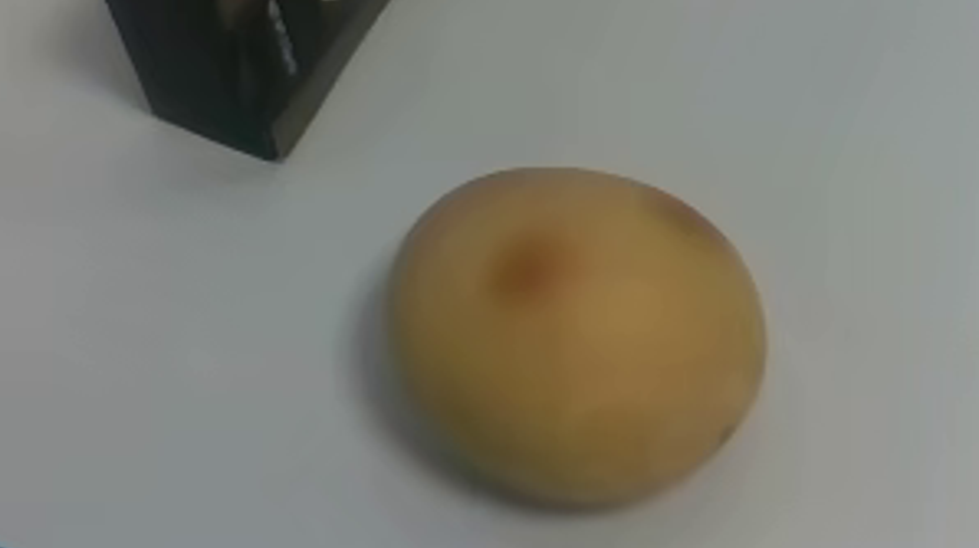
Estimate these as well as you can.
The real-world width of the potato at column 576, row 323 is close to 0.07 m.
From the viewpoint of this photo, the potato at column 576, row 323 is 0.36 m away.
